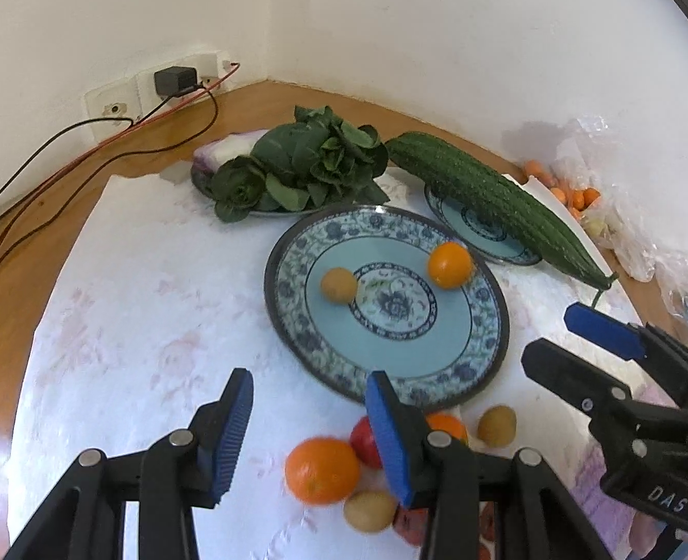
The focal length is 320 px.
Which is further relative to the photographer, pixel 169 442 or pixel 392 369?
pixel 392 369

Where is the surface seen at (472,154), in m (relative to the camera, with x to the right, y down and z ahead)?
(0.222, -0.213, 0.474)

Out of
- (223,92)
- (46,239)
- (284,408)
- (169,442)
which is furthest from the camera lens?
(223,92)

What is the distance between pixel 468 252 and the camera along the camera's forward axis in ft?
0.822

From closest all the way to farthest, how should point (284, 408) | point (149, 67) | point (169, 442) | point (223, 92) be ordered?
point (169, 442) → point (284, 408) → point (149, 67) → point (223, 92)

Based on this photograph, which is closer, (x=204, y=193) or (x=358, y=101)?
(x=204, y=193)

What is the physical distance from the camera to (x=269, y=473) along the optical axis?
13.6cm

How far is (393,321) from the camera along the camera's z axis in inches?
8.19

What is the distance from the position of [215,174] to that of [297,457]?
9.18 inches

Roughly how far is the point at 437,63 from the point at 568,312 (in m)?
0.488

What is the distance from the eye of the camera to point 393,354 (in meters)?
0.192

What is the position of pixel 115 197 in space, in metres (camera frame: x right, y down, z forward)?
(-0.237, -0.092, 0.261)

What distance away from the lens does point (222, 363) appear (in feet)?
0.562

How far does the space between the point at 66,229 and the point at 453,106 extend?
60.4 cm

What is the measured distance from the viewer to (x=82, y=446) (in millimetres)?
114

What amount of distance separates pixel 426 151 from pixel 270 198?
0.168m

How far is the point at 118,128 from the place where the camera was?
1.133 feet

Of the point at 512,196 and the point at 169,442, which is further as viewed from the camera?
the point at 512,196

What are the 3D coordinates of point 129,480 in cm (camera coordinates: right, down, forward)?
(-5.3, 5.1, 5.4)

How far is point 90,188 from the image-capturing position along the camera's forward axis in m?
0.270

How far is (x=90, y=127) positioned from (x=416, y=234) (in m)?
0.459

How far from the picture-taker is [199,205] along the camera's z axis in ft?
0.859

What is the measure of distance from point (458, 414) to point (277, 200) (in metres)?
0.196
